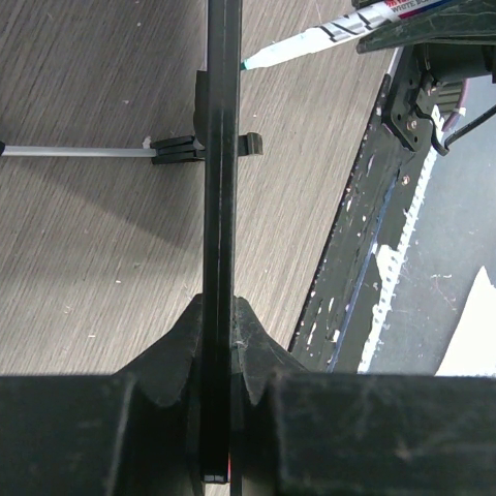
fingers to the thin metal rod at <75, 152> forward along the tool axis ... 11.2 centimetres
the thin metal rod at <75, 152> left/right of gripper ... Left
